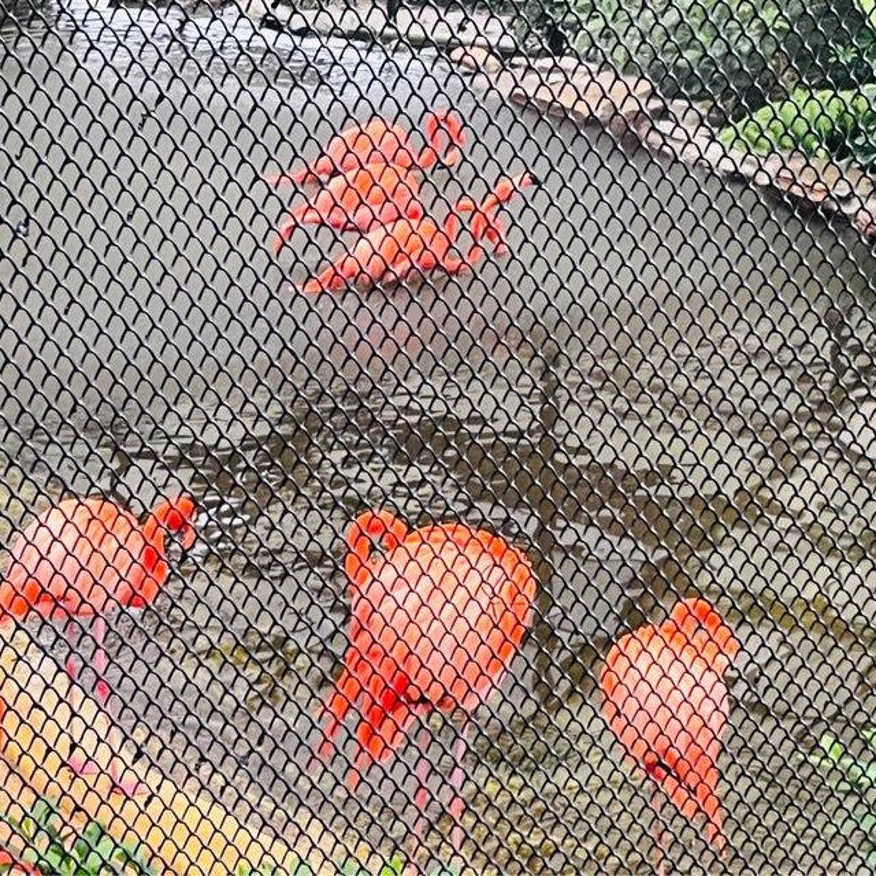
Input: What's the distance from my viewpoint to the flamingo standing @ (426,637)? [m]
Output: 4.696 metres
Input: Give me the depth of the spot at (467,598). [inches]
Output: 187.1 inches
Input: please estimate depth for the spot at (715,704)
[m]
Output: 5.015 metres
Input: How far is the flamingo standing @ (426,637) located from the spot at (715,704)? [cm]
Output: 81.9 centimetres
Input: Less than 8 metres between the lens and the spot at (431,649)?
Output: Yep
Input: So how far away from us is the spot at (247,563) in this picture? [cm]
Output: 616.2 centimetres
